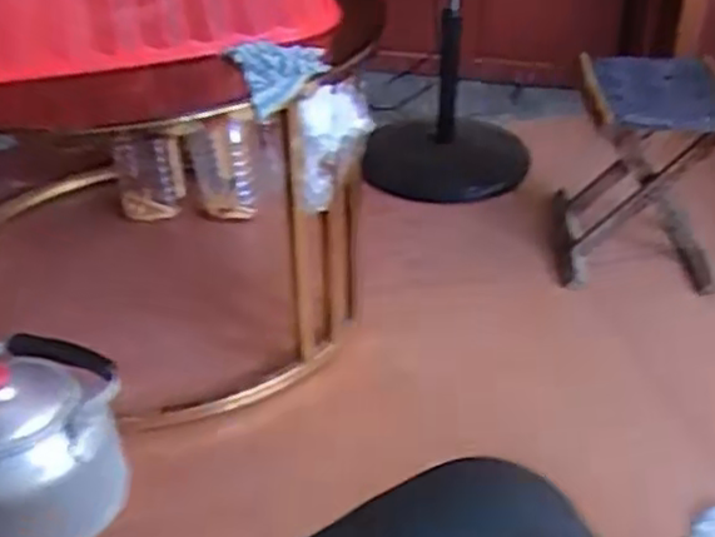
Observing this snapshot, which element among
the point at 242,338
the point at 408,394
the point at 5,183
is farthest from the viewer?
the point at 5,183

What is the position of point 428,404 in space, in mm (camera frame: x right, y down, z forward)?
(103, 196, 1153)

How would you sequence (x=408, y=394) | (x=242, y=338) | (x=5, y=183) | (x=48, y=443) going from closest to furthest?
(x=48, y=443), (x=408, y=394), (x=242, y=338), (x=5, y=183)

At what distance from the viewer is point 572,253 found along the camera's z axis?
141.8cm

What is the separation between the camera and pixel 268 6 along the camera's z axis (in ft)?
3.40

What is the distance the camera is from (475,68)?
7.124 feet

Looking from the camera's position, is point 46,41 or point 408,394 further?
point 408,394

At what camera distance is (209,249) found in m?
1.40

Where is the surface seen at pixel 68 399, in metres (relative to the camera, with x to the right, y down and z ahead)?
(-0.332, 0.151, 0.939)

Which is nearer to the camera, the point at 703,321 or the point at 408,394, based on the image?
the point at 408,394

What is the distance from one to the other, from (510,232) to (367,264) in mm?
290

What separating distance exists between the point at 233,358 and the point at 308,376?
153 millimetres

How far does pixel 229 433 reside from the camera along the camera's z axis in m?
1.13

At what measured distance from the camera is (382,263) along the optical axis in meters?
1.46

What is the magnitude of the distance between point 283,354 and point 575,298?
19.85 inches

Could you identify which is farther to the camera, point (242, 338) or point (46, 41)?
point (242, 338)

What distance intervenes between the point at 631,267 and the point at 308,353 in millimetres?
591

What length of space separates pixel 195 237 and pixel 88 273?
0.19 metres

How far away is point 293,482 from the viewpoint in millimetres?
1101

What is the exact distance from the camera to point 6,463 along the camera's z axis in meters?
0.90

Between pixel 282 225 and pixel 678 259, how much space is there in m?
0.70

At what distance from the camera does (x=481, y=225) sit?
1571 mm

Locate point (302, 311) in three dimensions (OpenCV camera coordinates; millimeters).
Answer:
(-89, 69, 1314)
